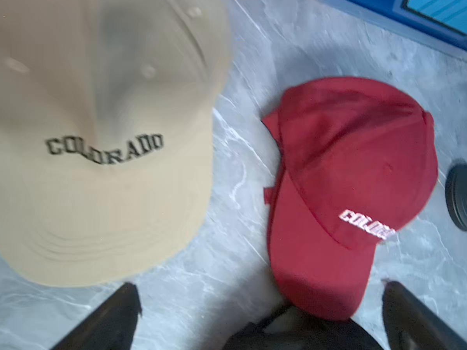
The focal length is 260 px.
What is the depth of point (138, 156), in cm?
19.6
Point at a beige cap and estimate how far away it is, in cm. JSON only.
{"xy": [70, 27], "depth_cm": 12.7}
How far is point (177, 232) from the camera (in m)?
0.240
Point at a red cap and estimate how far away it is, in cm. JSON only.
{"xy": [352, 132], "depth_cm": 24.3}
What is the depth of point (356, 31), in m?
0.416
